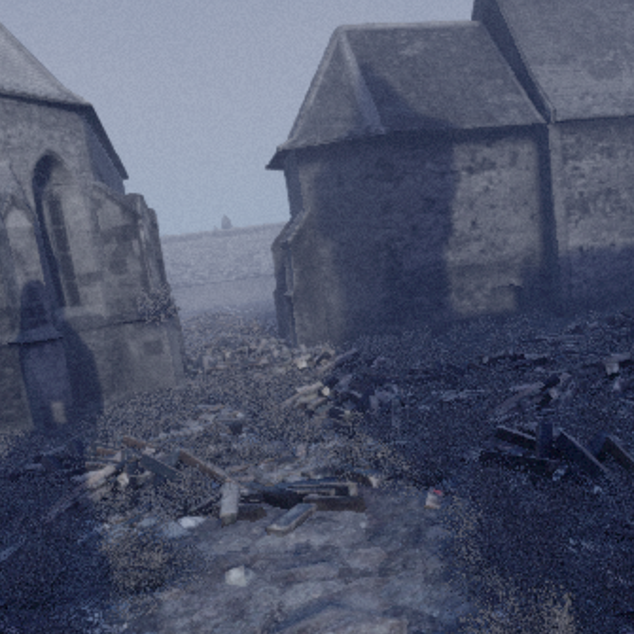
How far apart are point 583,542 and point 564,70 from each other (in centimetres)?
2146

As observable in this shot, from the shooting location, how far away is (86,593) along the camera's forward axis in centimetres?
579

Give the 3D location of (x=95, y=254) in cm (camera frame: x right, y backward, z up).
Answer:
(-544, -1569, 150)

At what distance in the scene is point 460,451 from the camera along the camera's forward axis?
844 cm

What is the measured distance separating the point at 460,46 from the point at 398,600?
2288 cm

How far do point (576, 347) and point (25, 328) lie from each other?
12535mm

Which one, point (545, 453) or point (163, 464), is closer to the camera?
point (545, 453)

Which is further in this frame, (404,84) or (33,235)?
(404,84)

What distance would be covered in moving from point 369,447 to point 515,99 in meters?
17.2

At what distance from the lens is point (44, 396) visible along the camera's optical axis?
13016mm

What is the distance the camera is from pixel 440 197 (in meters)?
21.1

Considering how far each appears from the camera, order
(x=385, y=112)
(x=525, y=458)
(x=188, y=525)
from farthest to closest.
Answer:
(x=385, y=112)
(x=188, y=525)
(x=525, y=458)

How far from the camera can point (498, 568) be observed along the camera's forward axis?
487cm

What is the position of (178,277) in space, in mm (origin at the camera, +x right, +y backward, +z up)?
(-15371, -70686, 4283)

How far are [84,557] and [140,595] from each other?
1.04 meters

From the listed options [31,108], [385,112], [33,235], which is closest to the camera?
[33,235]

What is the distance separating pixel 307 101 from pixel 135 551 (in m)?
19.3

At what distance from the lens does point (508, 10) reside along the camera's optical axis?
2358cm

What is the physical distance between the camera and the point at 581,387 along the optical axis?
10364 mm

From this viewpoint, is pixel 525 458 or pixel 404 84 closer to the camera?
pixel 525 458

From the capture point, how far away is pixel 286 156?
23.8 m

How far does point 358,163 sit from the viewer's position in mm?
21083

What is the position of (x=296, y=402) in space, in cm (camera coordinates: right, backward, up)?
(-38, -1246, -179)
